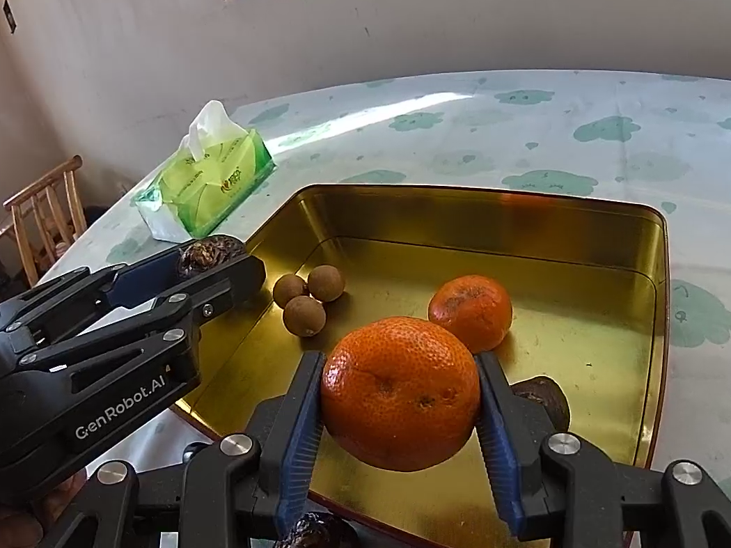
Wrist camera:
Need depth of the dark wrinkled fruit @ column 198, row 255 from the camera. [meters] around 0.176 m
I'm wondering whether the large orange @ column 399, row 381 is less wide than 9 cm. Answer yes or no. yes
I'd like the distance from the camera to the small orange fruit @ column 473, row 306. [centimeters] around 20.0 cm
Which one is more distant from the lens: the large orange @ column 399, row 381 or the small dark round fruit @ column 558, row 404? the small dark round fruit
